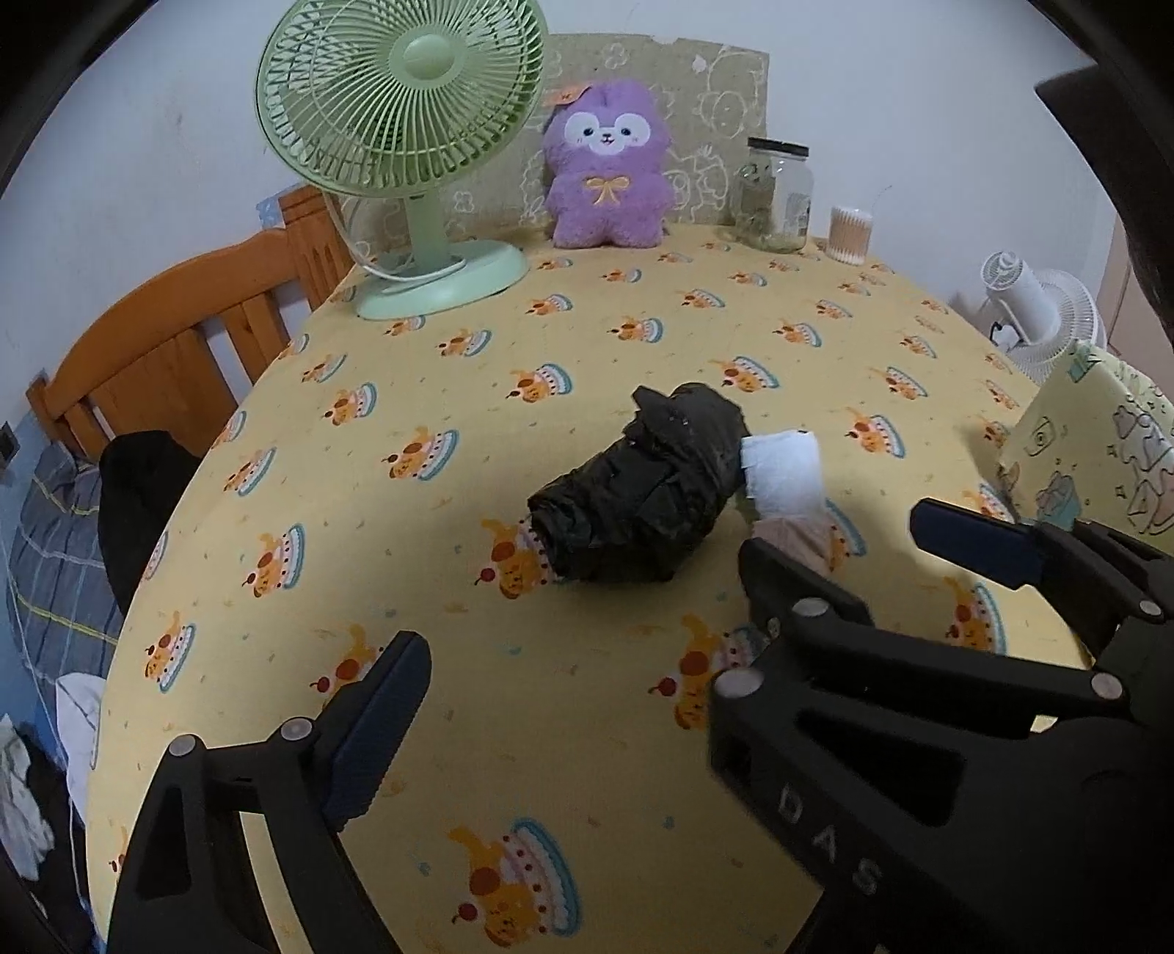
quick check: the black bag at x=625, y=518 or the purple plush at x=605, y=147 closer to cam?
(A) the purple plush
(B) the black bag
B

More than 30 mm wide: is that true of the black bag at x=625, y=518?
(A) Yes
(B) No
A

